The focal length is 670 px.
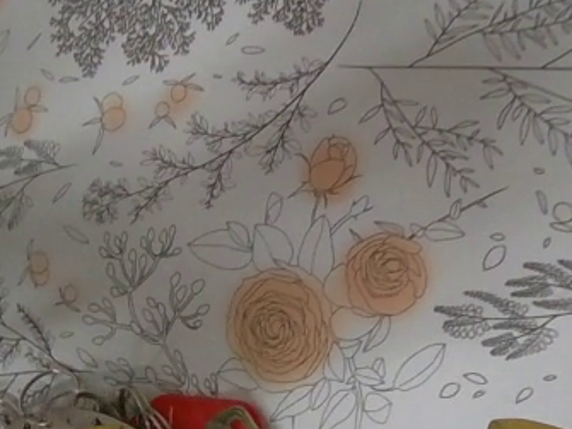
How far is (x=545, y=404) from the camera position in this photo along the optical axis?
0.19 meters

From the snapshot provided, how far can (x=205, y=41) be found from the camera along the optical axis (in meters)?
0.24

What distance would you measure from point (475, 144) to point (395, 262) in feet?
0.14

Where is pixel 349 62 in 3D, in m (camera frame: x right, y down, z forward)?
(0.021, -0.051, 0.221)

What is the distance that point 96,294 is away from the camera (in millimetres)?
258

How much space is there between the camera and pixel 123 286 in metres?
0.25

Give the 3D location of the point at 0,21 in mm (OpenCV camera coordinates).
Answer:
(-124, -84, 289)

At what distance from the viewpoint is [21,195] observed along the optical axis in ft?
0.91

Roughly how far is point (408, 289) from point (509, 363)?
0.04m

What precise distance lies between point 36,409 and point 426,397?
0.16 metres

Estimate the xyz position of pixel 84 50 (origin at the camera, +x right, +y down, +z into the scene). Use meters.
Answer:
(-0.081, -0.066, 0.268)

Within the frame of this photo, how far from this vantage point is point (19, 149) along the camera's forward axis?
0.28 m

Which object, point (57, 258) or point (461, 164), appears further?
point (57, 258)

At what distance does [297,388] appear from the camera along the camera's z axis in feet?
0.73

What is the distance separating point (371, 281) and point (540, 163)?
0.06 m

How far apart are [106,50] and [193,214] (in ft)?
0.26

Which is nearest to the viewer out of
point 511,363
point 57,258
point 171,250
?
point 511,363

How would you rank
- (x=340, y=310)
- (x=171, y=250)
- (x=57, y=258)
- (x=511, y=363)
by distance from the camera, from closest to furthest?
(x=511, y=363) < (x=340, y=310) < (x=171, y=250) < (x=57, y=258)

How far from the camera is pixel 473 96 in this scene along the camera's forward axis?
0.668 ft

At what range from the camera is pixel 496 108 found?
201mm

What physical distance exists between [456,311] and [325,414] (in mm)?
55

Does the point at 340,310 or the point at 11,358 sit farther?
the point at 11,358

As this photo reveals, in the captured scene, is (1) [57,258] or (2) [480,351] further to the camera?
(1) [57,258]
